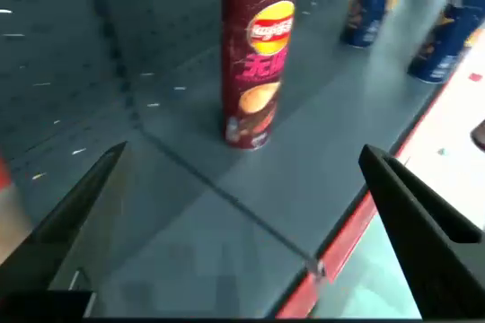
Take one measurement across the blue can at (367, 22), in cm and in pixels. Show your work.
Actual span ≈ 5.9 cm
Edge pixels: (348, 17), (380, 26)
Span in pixels = √((380 − 348)² + (26 − 17)²) = 33 px
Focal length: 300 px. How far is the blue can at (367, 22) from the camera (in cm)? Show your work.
Distance from the camera = focal length × actual span / span in pixels = 300 × 5.9 / 33 = 53.6 cm
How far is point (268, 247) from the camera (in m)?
0.313
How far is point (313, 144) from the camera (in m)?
0.406
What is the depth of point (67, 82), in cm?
32.1
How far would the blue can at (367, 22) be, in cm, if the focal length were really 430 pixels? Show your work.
Distance from the camera = focal length × actual span / span in pixels = 430 × 5.9 / 33 = 76.9 cm
